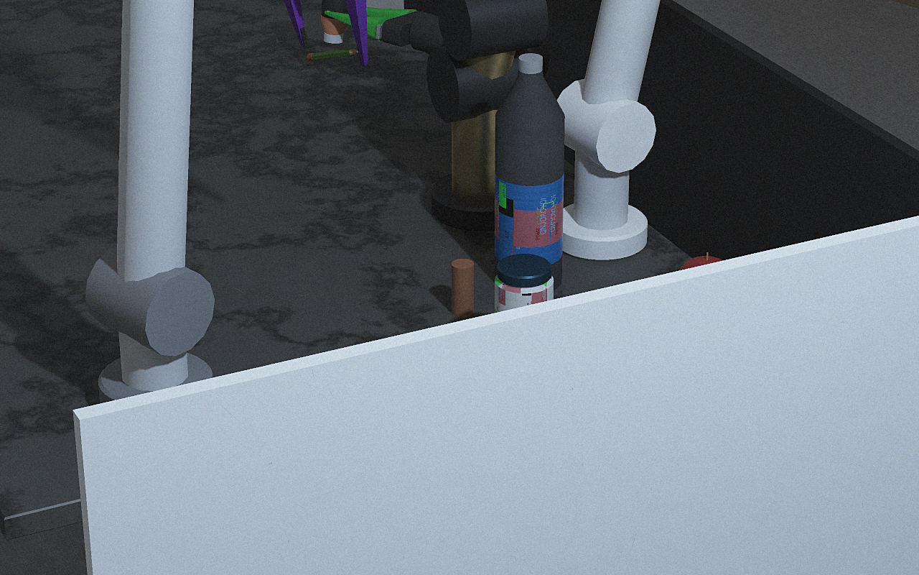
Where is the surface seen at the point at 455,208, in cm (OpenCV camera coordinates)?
(-0.5, -10.7, 324.1)

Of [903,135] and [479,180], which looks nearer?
[479,180]

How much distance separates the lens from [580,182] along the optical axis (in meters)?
3.16

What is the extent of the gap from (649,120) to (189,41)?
722 millimetres

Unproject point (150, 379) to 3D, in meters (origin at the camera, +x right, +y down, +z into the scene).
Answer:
(-0.361, 0.108, 2.782)

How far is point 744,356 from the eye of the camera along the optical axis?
97.47 inches

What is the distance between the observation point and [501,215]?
3.05m

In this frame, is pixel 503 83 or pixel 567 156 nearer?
pixel 503 83

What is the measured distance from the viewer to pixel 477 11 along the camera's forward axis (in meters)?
3.08

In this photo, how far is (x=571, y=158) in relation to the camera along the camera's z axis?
404.2cm

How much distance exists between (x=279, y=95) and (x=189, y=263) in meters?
0.59

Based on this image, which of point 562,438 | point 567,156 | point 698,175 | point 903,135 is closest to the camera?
point 562,438

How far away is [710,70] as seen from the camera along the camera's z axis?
3560mm

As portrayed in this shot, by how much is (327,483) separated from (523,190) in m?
0.80

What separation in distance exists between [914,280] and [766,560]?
34.8cm

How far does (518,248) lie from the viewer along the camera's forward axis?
120.12 inches

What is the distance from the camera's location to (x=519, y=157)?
299.4cm
